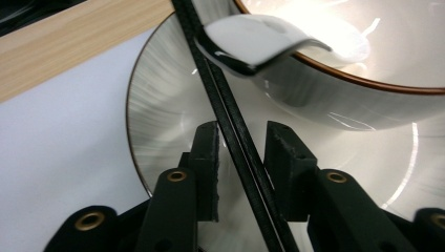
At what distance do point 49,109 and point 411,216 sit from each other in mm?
208

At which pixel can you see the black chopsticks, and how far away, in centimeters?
(231,121), 9.8 centimeters

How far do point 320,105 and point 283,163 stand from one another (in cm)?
2.5

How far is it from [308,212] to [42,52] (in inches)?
9.09

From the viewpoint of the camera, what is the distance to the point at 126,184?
0.411ft

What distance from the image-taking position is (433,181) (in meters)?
0.110

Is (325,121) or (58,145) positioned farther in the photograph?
(58,145)

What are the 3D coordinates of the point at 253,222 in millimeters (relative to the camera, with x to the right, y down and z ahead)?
(15, 47, 109)

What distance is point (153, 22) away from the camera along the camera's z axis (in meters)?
0.200

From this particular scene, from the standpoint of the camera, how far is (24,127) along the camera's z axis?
140 mm

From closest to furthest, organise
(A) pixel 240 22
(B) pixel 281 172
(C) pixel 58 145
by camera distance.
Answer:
1. (A) pixel 240 22
2. (B) pixel 281 172
3. (C) pixel 58 145

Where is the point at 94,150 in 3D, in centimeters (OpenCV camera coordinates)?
(-7.5, 1.5, 13.4)

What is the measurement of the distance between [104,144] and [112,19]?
0.436ft

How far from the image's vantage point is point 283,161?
78mm

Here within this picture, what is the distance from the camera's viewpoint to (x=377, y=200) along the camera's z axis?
112 mm

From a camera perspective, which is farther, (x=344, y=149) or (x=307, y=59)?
(x=344, y=149)

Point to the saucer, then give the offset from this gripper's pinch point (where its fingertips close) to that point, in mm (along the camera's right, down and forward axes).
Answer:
[163, 105], offset (-43, -18, 15)

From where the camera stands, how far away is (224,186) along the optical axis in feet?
0.328

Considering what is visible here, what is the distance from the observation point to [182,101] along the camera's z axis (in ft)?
0.447
